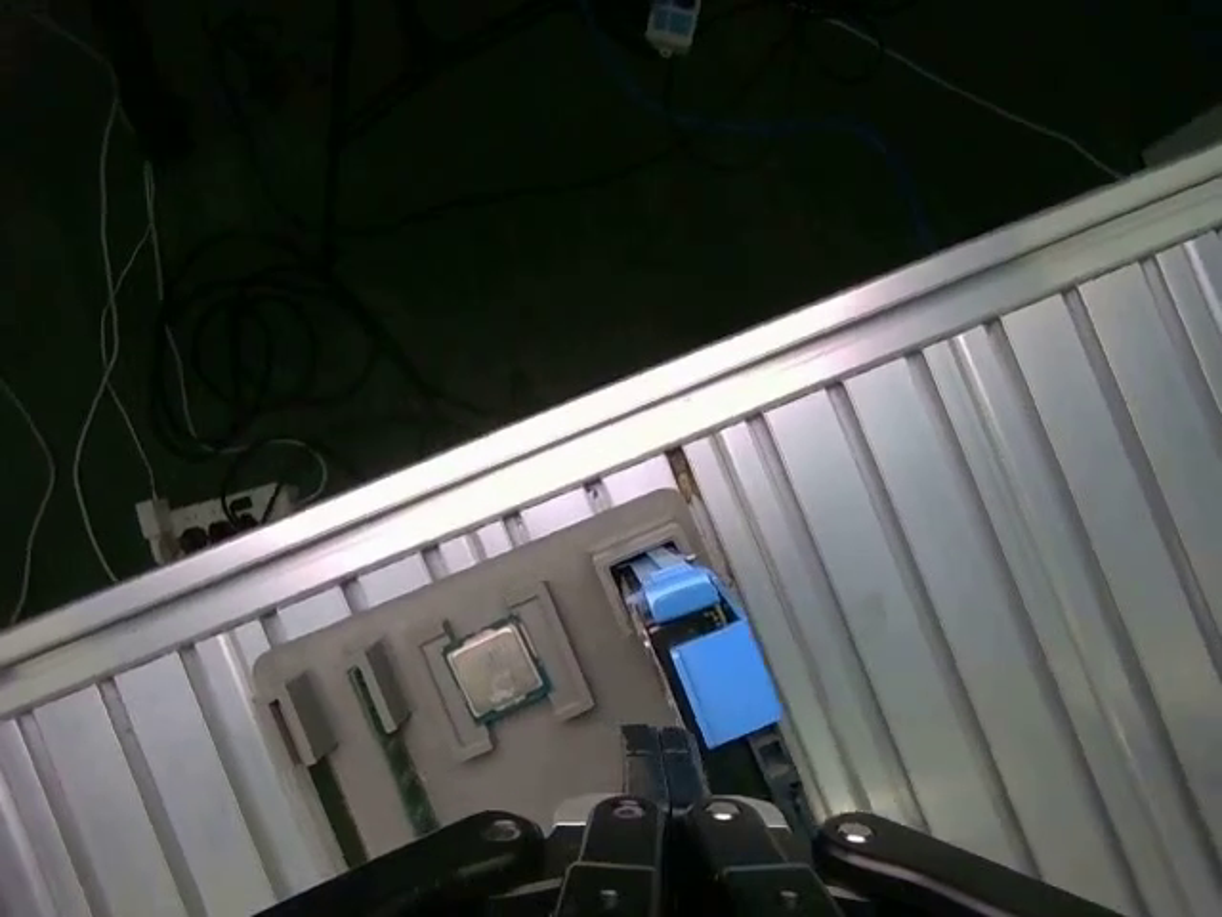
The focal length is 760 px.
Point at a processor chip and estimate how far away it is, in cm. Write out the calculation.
Pixel: (493, 667)
Opposite edges: (478, 632), (513, 709)
Apparent size = sqrt((513 - 478)**2 + (709 - 632)**2) = 85 px
Real size ~ 3.6 cm
Distance from the camera = focal length * real size / apparent size = 760 * 3.6 / 85 = 32.2 cm
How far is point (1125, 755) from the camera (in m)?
0.345
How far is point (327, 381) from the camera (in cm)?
115.7
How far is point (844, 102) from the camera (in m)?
1.173
